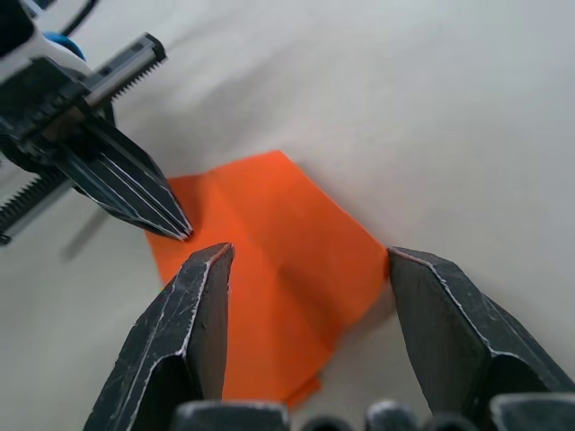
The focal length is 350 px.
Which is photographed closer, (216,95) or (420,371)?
(420,371)

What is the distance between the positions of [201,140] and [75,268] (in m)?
0.09

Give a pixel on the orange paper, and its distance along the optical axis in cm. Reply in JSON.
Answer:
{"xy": [270, 261], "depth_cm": 11.2}

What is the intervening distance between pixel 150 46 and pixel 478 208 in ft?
0.51

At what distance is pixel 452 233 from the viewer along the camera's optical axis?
0.10m

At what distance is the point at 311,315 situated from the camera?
10.0 cm

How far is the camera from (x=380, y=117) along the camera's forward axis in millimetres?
134

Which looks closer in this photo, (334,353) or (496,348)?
(496,348)

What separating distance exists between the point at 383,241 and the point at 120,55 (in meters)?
0.14

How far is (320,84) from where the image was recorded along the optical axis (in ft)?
0.51

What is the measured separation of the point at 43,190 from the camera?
16.0cm

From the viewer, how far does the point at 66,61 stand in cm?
16.0

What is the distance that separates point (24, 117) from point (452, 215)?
16.1 centimetres

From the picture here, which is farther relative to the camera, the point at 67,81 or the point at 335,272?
the point at 67,81

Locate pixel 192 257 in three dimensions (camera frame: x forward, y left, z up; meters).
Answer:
(0.084, 0.023, -0.011)

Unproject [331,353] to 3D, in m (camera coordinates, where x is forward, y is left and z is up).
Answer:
(0.093, -0.011, -0.037)

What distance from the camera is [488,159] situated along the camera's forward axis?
0.11m

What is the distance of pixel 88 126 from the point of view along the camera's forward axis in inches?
6.19
